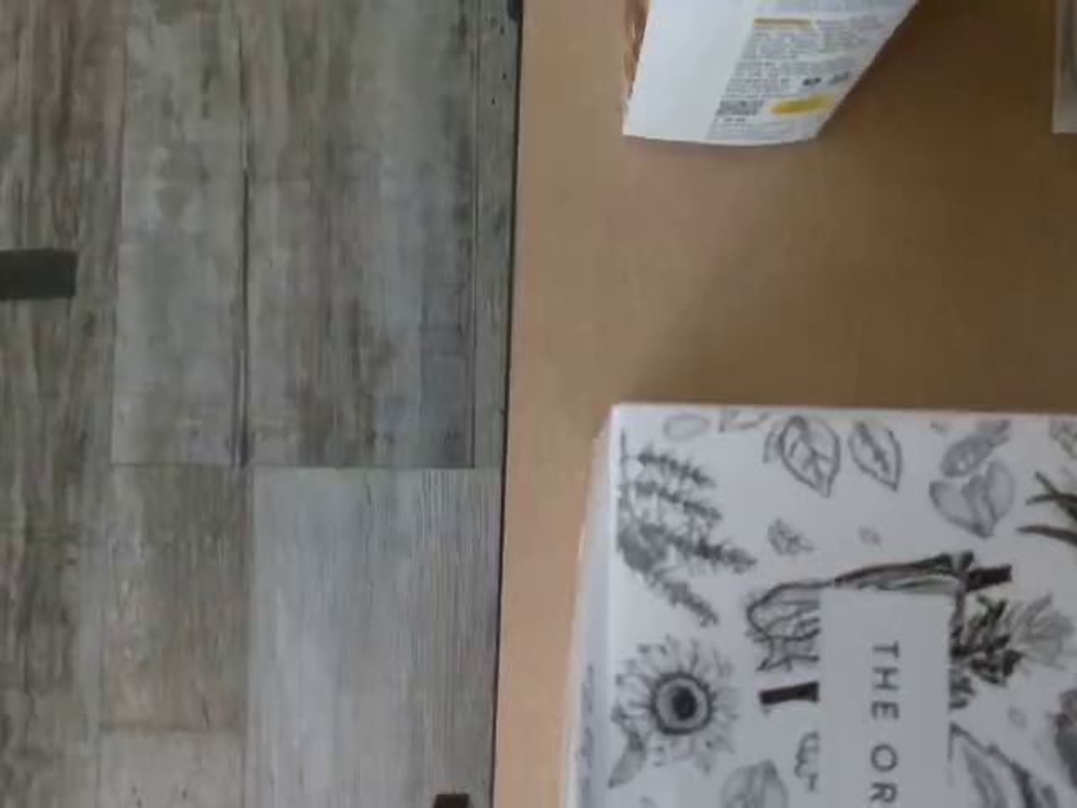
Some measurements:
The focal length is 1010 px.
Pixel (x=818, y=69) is 2.5 in above the work surface.
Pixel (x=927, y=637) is 7.3 in above the work surface.
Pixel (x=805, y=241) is 0.0 in above the work surface.
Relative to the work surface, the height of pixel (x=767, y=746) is 7.3 in.
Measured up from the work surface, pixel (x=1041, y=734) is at 7.4 in.
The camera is 12.0 in above the work surface.
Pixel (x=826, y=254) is 0.0 in above the work surface.
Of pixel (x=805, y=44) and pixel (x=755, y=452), pixel (x=805, y=44) is lower.
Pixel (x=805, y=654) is 7.3 in above the work surface.
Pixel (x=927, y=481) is 7.3 in above the work surface.
